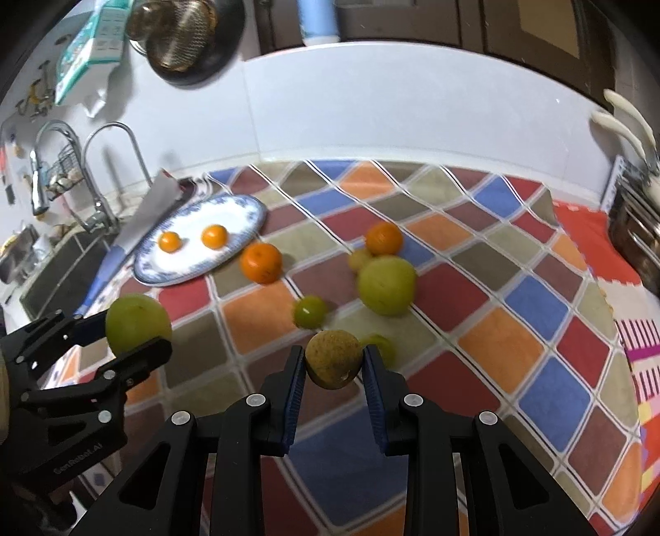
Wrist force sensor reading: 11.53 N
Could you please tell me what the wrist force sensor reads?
11.53 N
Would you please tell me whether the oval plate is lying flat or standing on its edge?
The oval plate is lying flat on the counter.
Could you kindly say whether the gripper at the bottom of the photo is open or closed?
The gripper is partly closed, with its jaws around a small round brownish item.
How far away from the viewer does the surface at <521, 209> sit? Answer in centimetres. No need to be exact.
32 cm
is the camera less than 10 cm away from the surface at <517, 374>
no
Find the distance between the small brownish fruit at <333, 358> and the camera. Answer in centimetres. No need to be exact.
11 cm
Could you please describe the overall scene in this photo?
This is a kitchen with a counter covered in colourful diamond-set tiles, seen past a black robotic gripper. Several orange and green fruits are scattered on the counter, and two small orange ones sit on a blue and white oval plate. A sink with a curved metal tap is on the left, and pans hang on the wall above.
